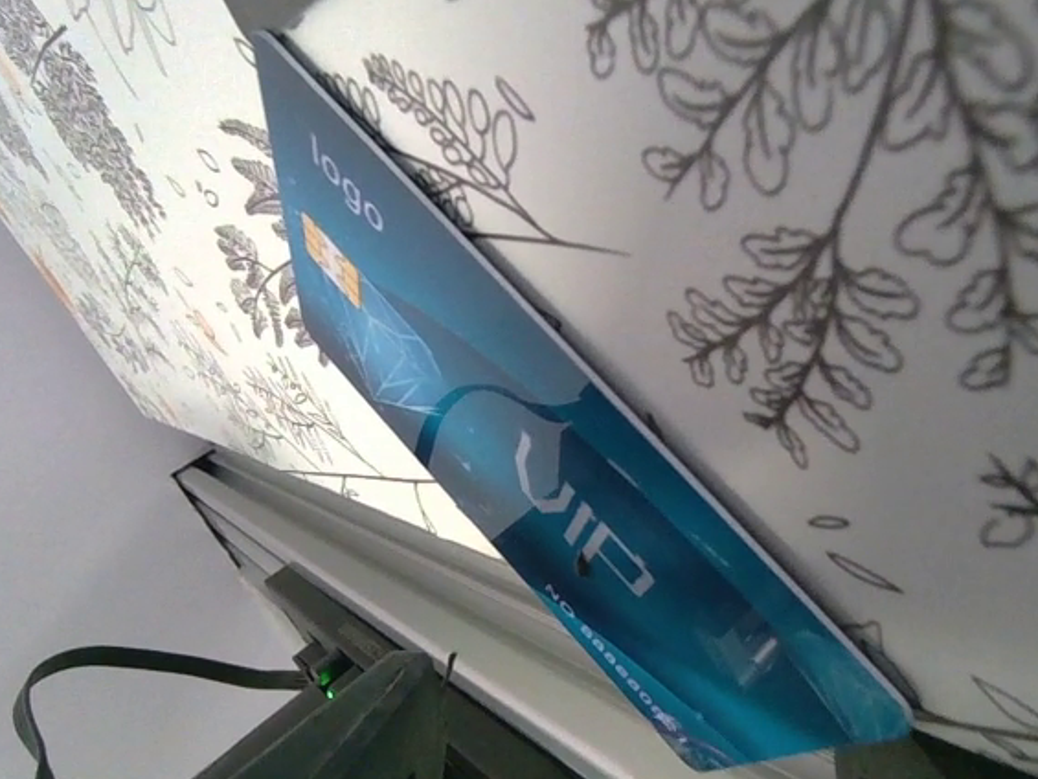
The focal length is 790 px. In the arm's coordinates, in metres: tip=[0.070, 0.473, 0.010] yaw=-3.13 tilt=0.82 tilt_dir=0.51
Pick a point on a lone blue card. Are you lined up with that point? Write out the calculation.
Lone blue card: at (568, 500)
Where the gripper would land, going straight down: (657, 687)
Error right in the picture ≈ -0.013 m
Error up in the picture ≈ 0.025 m
Picture right, in the arm's axes = (cos(yaw), sin(yaw)) = (cos(-3.13), sin(-3.13)) = (-1.000, -0.012)
Picture up, in the arm's axes = (-sin(yaw), cos(yaw)) = (0.012, -1.000)
Move = error right × picture right + error up × picture up = -0.013 × (-1.000, -0.012) + 0.025 × (0.012, -1.000) = (0.013, -0.025) m
Goal = tip + move = (0.070, 0.473) + (0.013, -0.025) = (0.083, 0.448) m
Length of the move = √(0.013² + (-0.025)²) = 0.028 m
Lined up (within 0.02 m)? 0.028 ≥ 0.02, so no
